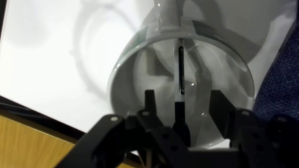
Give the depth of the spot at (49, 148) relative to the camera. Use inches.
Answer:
Approx. 12.8 in
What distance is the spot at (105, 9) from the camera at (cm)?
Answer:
Approx. 22.0 cm
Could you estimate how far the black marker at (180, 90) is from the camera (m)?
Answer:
Approx. 0.180 m
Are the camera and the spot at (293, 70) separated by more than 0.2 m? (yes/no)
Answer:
Yes
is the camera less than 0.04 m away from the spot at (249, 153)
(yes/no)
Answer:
No
